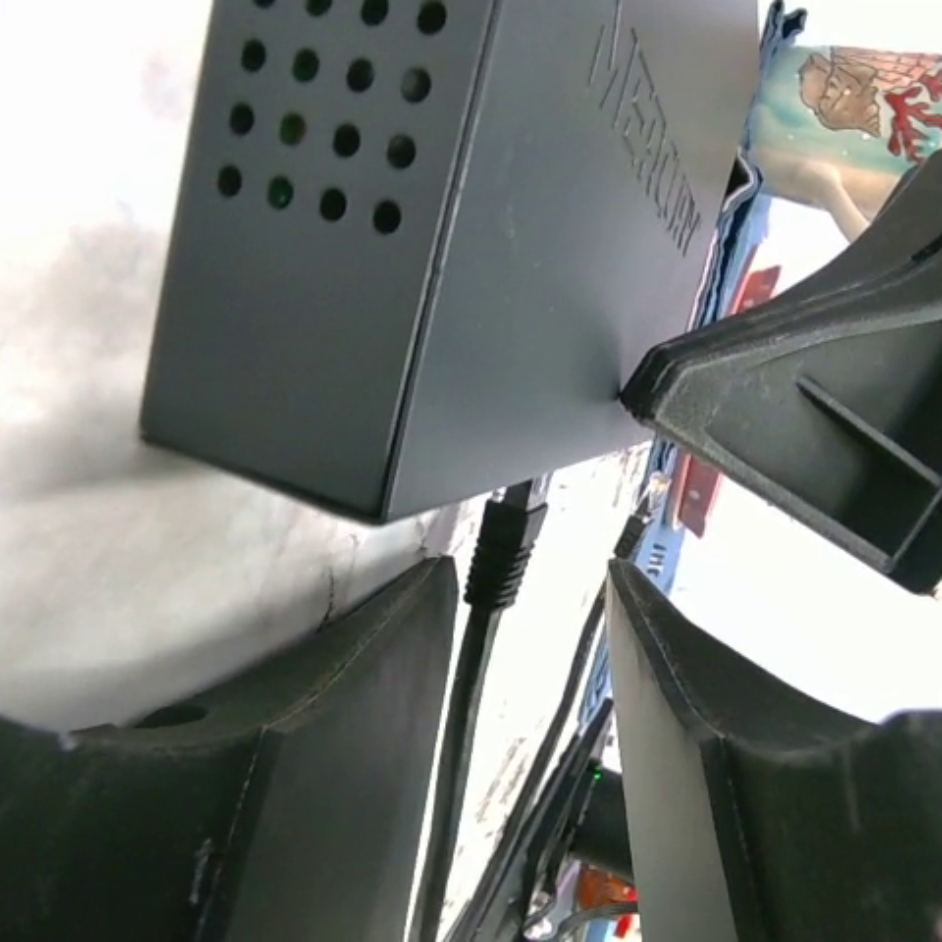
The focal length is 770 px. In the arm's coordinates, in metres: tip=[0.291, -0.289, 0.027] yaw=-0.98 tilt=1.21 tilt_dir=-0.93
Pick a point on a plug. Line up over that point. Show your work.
Plug: at (507, 530)
Going straight down, the gripper lands at: (502, 574)
Offset right in the image ≈ 0.004 m
Offset up in the image ≈ 0.008 m
Image right, in the arm's axes = (cos(yaw), sin(yaw)) = (cos(-0.98), sin(-0.98)) = (0.557, -0.830)
Image up, in the arm's axes = (-sin(yaw), cos(yaw)) = (0.830, 0.557)
Move = offset right × image right + offset up × image up = 0.004 × (0.557, -0.830) + 0.008 × (0.830, 0.557) = (0.009, 0.001) m
Target = tip + move = (0.291, -0.289) + (0.009, 0.001) = (0.300, -0.288) m
Length of the move = √(0.009² + 0.001²) = 0.009 m
Lined up to begin with (within 0.02 m)? 0.009 < 0.02, so yes
